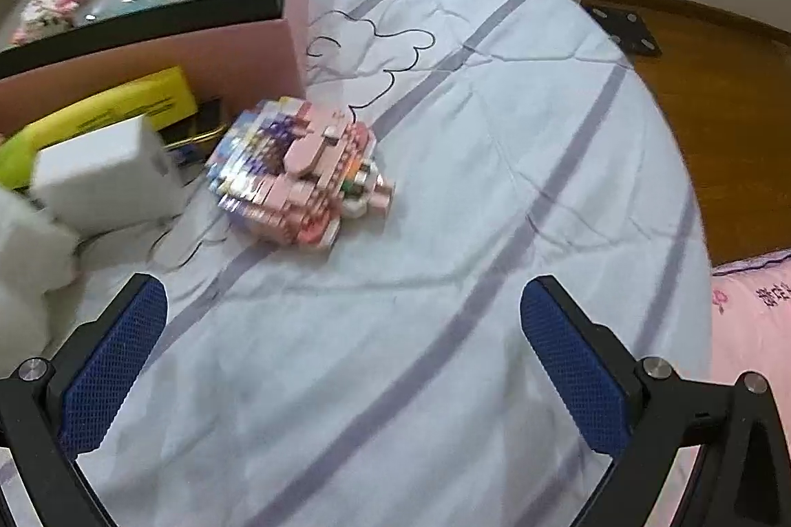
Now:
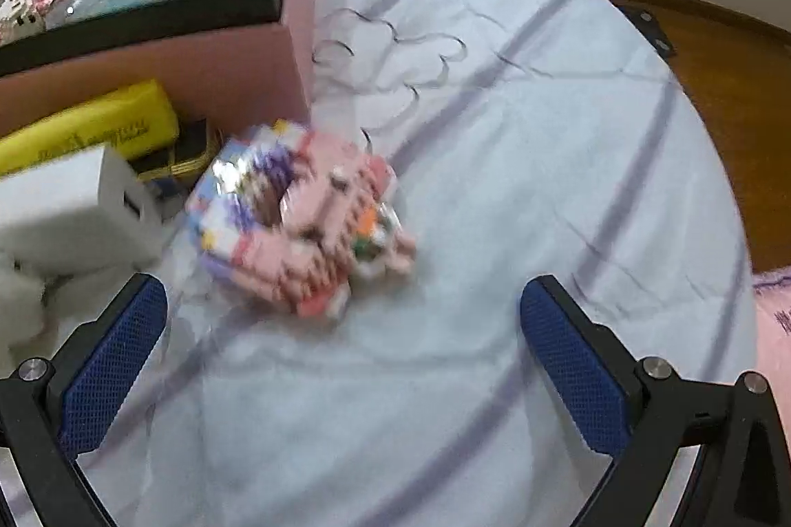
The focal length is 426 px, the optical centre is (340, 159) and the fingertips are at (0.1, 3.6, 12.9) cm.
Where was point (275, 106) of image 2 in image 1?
[277, 87]
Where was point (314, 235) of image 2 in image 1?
[312, 177]
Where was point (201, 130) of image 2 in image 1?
[216, 107]
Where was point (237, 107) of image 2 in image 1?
[246, 88]
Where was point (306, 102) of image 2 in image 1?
[302, 85]
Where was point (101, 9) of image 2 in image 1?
[125, 11]
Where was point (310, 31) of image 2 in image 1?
[305, 29]
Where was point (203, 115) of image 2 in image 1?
[217, 95]
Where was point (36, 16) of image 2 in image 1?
[59, 18]
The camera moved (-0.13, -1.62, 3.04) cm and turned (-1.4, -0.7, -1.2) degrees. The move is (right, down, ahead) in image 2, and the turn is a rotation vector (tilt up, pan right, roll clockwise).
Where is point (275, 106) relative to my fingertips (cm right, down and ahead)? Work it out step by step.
Same point in image 1: (277, 87)
Lens distortion: small
Without the rotation = (277, 87) rotated by (1.4, 0.7, 1.2) degrees = (284, 75)
Shift in y = 75 − 106 = -31 px
Pixels from centre = 75 − 159 = -84 px
Depth = (focal length × move down − pixels from centre × move ahead) / shift = (426 × (-1.62) − (-84) × 3.04) / (-31) = (-690.12 − (-255.36)) / (-31) = -434.76 / (-31) = 14.0 cm
Right of the camera = (x − centre x) × depth / focal length = (275 − 340) × 14.0 / 426 = -2.1 cm
Down from the camera = (y − centre y) × depth / focal length = (106 − 159) × 14.0 / 426 = -1.7 cm
From the fingertips = (right, down, depth) − fingertips = (-2.1, -1.7, 14.0) − (0.1, 3.6, 12.9) = (-2.2, -5.3, 1.1) cm
Between the fingers? no
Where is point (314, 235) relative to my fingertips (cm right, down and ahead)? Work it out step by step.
Same point in image 1: (312, 177)
Lens distortion: small
Without the rotation = (312, 177) rotated by (1.4, 0.7, 1.2) degrees = (317, 166)
Shift in y = 166 − 235 = -69 px
Pixels from centre = 166 − 159 = 7 px
Depth = (focal length × move down − pixels from centre × move ahead) / shift = (426 × (-1.62) − 7 × 3.04) / (-69) = (-690.12 − 21.28) / (-69) = -711.4 / (-69) = 10.3 cm
Right of the camera = (x − centre x) × depth / focal length = (314 − 340) × 10.3 / 426 = -0.6 cm
Down from the camera = (y − centre y) × depth / focal length = (235 − 159) × 10.3 / 426 = 1.8 cm
From the fingertips = (right, down, depth) − fingertips = (-0.6, 1.8, 10.3) − (0.1, 3.6, 12.9) = (-0.7, -1.8, -2.6) cm
Between the fingers? no
